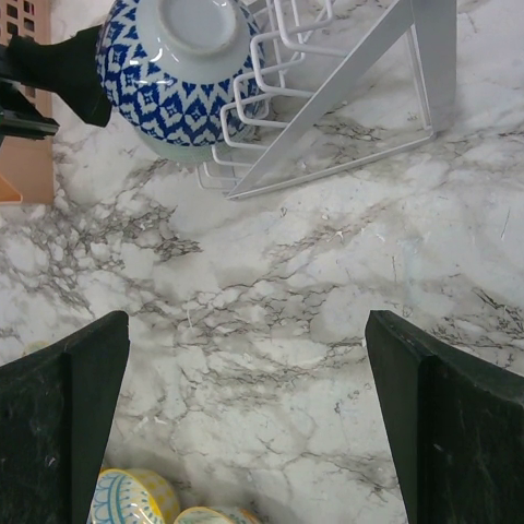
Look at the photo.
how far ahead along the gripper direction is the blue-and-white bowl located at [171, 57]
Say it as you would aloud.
seventeen centimetres
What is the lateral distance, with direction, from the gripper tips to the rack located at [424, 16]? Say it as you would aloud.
seven centimetres to the right
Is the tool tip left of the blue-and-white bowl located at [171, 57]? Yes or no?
no
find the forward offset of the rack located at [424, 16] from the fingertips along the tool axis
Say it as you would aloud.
nine centimetres
